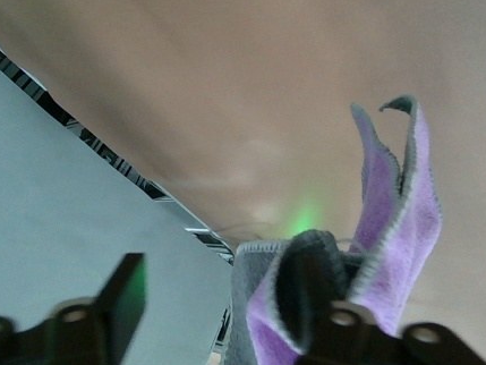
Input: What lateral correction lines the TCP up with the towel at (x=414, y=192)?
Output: right: 8.2 cm
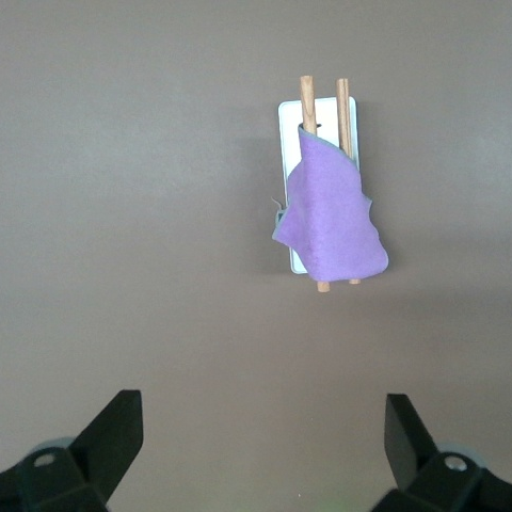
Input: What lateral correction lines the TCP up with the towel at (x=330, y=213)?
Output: right: 5.3 cm
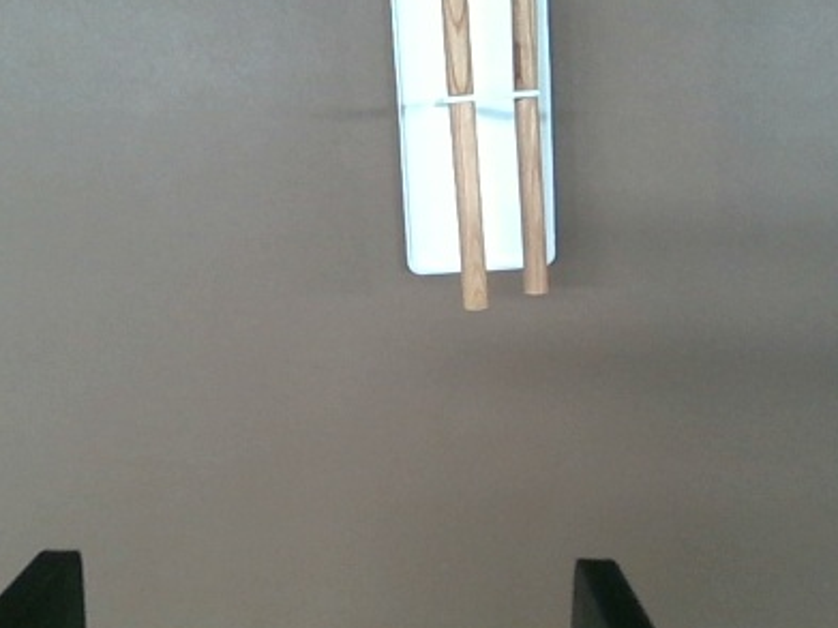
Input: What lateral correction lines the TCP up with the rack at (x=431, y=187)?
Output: right: 4.4 cm
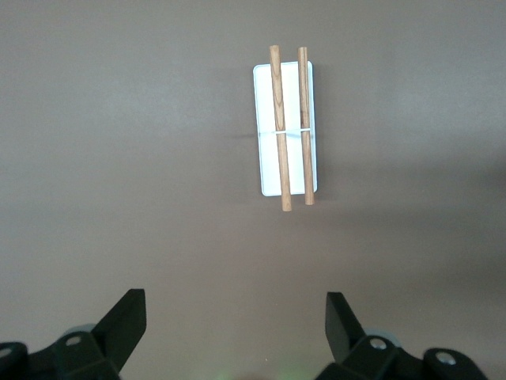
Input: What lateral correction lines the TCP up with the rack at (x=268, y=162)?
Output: right: 3.4 cm
